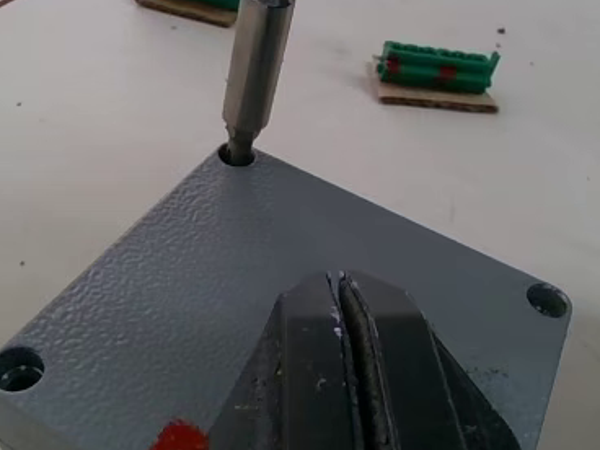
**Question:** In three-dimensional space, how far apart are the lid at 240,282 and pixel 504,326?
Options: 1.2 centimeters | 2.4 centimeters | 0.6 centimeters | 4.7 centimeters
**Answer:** 4.7 centimeters

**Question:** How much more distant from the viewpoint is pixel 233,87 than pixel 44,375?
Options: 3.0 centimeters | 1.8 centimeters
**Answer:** 3.0 centimeters

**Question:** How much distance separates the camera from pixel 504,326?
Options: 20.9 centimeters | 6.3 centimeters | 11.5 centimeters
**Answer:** 11.5 centimeters

